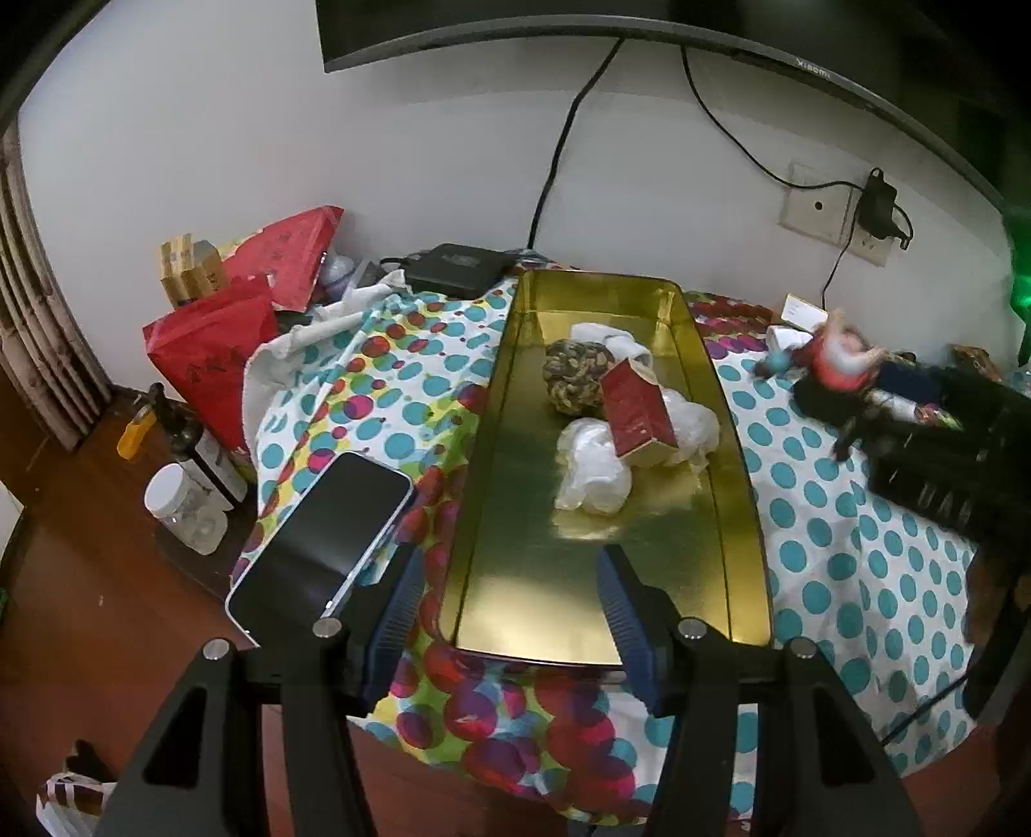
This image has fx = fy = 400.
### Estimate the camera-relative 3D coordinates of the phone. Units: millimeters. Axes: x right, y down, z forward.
-123, 60, 235

